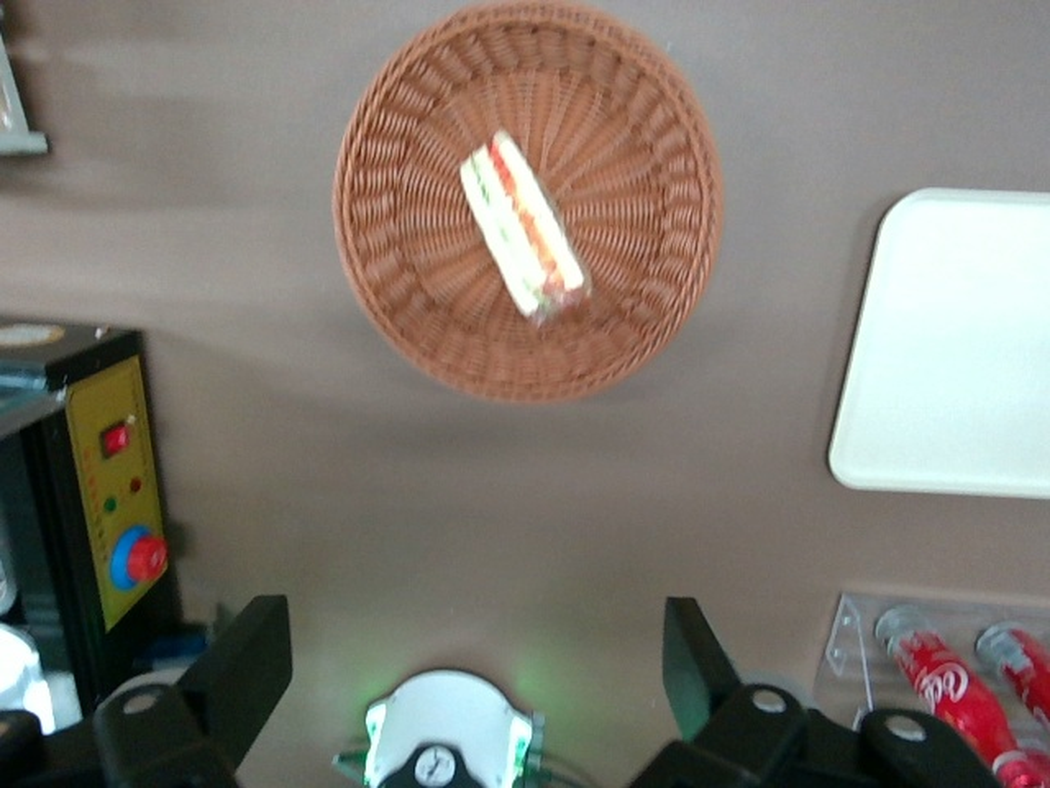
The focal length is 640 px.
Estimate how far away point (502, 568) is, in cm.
65.8
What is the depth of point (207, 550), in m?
0.67
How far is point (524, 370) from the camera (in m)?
0.54
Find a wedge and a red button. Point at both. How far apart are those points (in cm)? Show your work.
Wedge: pixel (525, 225), depth ≈ 44.6 cm
Red button: pixel (115, 440), depth ≈ 55.8 cm
Gap across the image ≈ 39.6 cm
Depth gap = 55.8 - 44.6 = 11.2 cm
Distance = sqrt(gap across the image^2 + depth gap^2) = sqrt(39.6^2 + 11.2^2) = 41.2 cm
